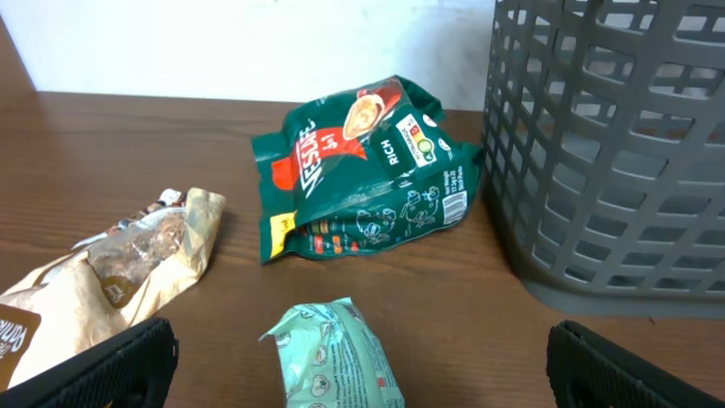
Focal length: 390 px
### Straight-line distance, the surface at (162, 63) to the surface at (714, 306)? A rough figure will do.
Roughly 708 millimeters

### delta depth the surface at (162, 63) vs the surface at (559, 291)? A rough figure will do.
Roughly 303 millimeters

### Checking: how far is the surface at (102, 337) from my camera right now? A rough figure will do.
Roughly 238 millimeters

